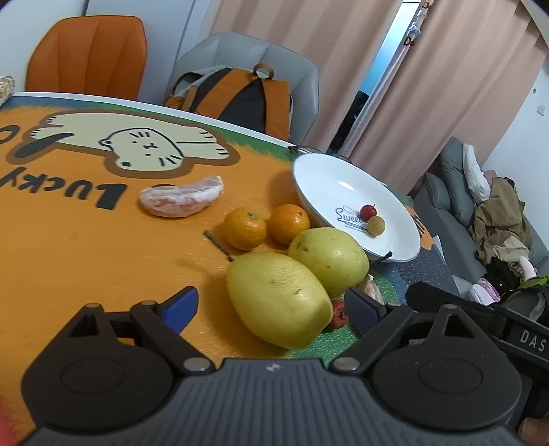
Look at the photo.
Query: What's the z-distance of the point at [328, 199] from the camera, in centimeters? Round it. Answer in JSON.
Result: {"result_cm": 35}
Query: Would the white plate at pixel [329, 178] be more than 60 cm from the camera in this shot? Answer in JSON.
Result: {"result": false}
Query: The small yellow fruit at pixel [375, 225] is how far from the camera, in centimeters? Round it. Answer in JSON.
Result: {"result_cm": 32}
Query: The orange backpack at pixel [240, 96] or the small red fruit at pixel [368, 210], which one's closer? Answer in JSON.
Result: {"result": "small red fruit"}
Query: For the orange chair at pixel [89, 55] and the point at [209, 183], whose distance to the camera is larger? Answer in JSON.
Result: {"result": "orange chair at pixel [89, 55]"}
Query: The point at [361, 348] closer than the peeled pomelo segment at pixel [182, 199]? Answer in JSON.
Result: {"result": true}
